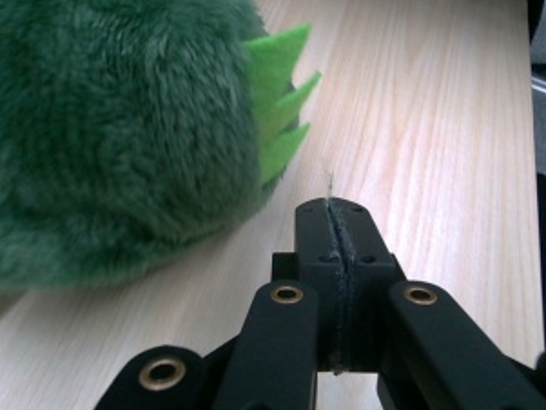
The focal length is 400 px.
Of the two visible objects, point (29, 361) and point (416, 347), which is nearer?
point (416, 347)

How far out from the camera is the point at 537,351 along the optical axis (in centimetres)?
13.8

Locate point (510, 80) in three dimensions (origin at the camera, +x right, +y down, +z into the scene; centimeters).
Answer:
(12.6, -6.6, 20.1)

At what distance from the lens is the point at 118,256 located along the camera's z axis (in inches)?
4.27

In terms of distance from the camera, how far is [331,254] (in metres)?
0.085

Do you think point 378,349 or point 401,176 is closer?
point 378,349

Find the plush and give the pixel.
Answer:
[82, 126]

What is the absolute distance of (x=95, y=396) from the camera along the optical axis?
11.4cm

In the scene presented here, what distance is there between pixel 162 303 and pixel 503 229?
5.40 inches

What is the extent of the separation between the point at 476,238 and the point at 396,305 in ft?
0.349

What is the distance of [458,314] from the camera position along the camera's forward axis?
6.5 cm

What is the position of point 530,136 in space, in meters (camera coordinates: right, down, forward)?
(0.126, -0.033, 0.185)

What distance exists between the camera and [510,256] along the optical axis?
15.4 centimetres

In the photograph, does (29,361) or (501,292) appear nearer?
(29,361)

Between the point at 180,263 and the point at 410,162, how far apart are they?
0.104 meters

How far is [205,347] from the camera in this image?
124mm

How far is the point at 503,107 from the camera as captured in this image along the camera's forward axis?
7.51 inches

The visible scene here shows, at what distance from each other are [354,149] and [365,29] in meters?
0.076
